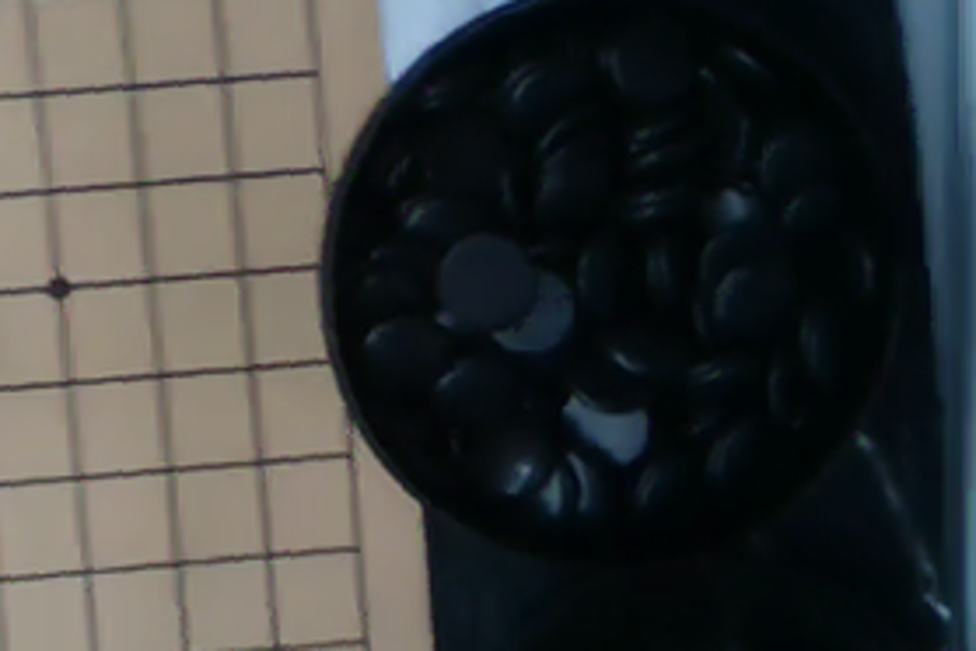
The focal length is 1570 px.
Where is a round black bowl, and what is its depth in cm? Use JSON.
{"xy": [610, 264], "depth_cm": 35.2}
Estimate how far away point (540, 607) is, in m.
0.396
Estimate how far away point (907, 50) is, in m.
0.390
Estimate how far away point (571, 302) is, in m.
0.353
